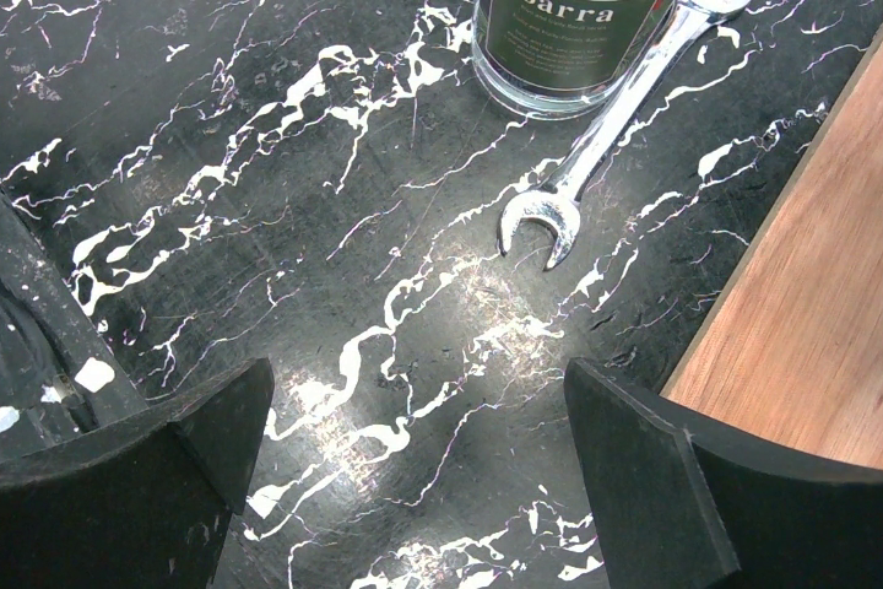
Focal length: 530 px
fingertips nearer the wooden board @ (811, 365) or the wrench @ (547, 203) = The wrench
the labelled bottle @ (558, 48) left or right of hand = Right
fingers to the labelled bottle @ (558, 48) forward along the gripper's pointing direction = 0.154 meters
